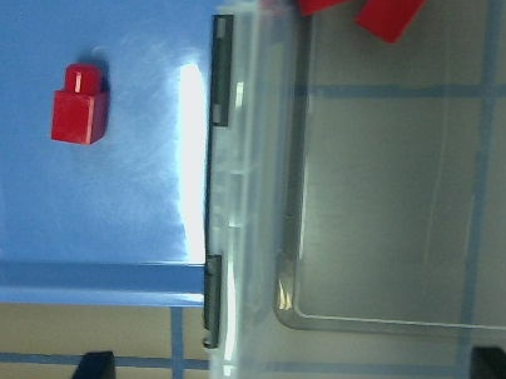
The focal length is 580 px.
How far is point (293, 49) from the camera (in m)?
0.41
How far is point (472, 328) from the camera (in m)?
0.47
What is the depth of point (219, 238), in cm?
28.8
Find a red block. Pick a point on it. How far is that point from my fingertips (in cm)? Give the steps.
Where the fingertips would meet: at (288, 361), depth ≈ 16.0 cm
Red block: at (80, 104), depth ≈ 42.6 cm
Ahead = object depth − fingertip depth = 42.6 − 16.0 = 26.6 cm
Right of the fingertips ≈ -13.2 cm
Down from the fingertips ≈ -9.4 cm
Distance = √(ahead² + right² + down²) = √(26.6² + (-13.2)² + (-9.4)²) = 31.1 cm
